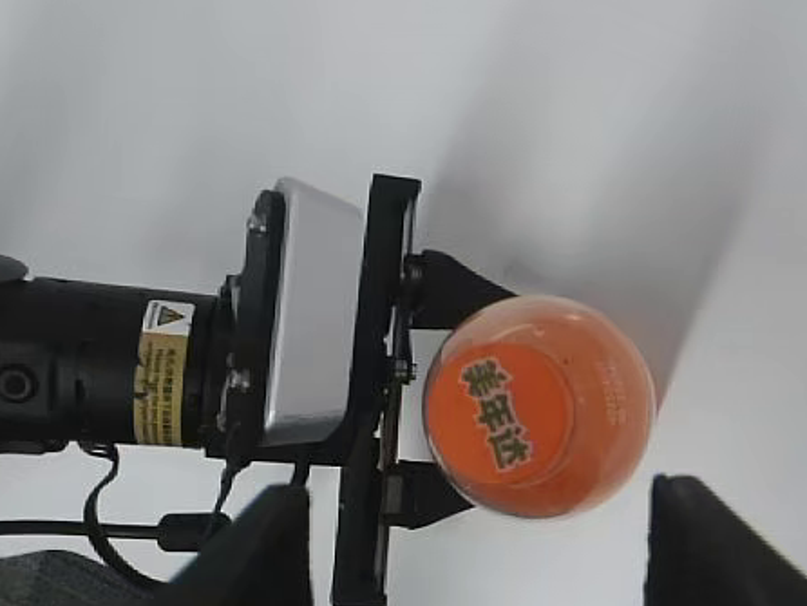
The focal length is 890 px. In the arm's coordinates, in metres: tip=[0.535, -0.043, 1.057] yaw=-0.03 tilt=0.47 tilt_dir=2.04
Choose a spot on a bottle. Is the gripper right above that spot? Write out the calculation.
Bottle: pixel (541, 395)
Going straight down, the gripper lands at: (547, 484)
Gap right in the image ≈ -0.001 m
Gap up in the image ≈ 0.018 m
Image right, in the arm's axes = (cos(yaw), sin(yaw)) = (cos(-0.03), sin(-0.03)) = (1.000, -0.030)
Image up, in the arm's axes = (-sin(yaw), cos(yaw)) = (0.030, 1.000)
Move = gap right × image right + gap up × image up = -0.001 × (1.000, -0.030) + 0.018 × (0.030, 1.000) = (0.000, 0.018) m
Target = tip + move = (0.535, -0.043) + (0.000, 0.018) = (0.535, -0.025) m
Length of the move = √(0.000² + 0.018²) = 0.018 m
Lined up (within 0.02 m)? 0.018 < 0.02, so yes
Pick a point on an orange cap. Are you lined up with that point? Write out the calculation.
Orange cap: pixel (500, 409)
Going straight down, the gripper lands at: (547, 484)
Gap right in the image ≈ -0.008 m
Gap up in the image ≈ 0.015 m
Image right, in the arm's axes = (cos(yaw), sin(yaw)) = (cos(-0.03), sin(-0.03)) = (1.000, -0.030)
Image up, in the arm's axes = (-sin(yaw), cos(yaw)) = (0.030, 1.000)
Move = gap right × image right + gap up × image up = -0.008 × (1.000, -0.030) + 0.015 × (0.030, 1.000) = (-0.008, 0.015) m
Target = tip + move = (0.535, -0.043) + (-0.008, 0.015) = (0.527, -0.028) m
Length of the move = √((-0.008)² + 0.015²) = 0.017 m
Lined up (within 0.02 m)? 0.017 < 0.02, so yes
